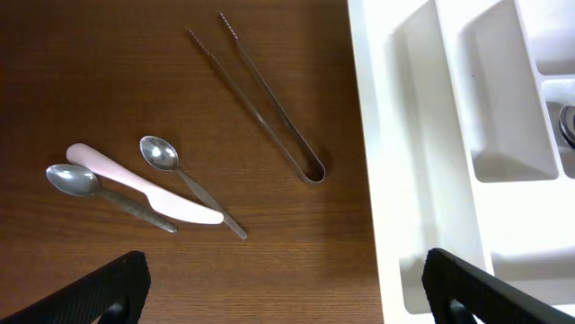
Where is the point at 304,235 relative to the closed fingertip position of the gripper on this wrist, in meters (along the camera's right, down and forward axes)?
(0.016, 0.037, 0.191)

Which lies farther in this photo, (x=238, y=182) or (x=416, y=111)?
(x=416, y=111)

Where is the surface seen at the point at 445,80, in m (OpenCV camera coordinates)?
(0.153, -0.081, 0.283)

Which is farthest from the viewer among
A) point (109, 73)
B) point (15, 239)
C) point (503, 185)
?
point (109, 73)

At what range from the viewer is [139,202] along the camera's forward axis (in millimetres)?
288

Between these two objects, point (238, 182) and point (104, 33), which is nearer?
point (238, 182)

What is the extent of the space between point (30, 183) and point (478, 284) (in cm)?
37.6

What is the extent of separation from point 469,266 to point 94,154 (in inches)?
12.93

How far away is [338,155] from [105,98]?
0.257 m

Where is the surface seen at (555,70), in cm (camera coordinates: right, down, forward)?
(30.6, -10.6, 33.1)

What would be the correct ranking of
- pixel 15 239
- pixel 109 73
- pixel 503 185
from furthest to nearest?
1. pixel 109 73
2. pixel 15 239
3. pixel 503 185

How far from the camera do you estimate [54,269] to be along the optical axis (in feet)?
0.892

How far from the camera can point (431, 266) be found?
9.2 cm

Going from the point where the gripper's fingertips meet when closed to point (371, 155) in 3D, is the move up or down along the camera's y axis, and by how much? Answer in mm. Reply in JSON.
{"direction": "up", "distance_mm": 41}

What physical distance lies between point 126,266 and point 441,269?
92mm

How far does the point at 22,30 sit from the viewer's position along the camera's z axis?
33.0 cm

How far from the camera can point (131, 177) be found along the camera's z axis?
0.955 feet

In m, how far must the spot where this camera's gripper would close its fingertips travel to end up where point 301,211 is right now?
0.197

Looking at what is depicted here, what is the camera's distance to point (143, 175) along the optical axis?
0.967 feet

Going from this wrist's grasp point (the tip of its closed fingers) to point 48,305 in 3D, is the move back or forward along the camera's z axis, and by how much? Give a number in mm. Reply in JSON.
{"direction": "back", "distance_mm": 35}

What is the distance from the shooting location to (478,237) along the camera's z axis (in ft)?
0.809

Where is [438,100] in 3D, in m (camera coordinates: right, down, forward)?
(0.151, -0.063, 0.290)

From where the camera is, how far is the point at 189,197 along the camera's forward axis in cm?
29.1

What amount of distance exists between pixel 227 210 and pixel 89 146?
0.160m

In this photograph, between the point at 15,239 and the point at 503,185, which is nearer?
the point at 503,185

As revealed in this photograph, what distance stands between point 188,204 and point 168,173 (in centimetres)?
4.0

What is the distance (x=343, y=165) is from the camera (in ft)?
0.996
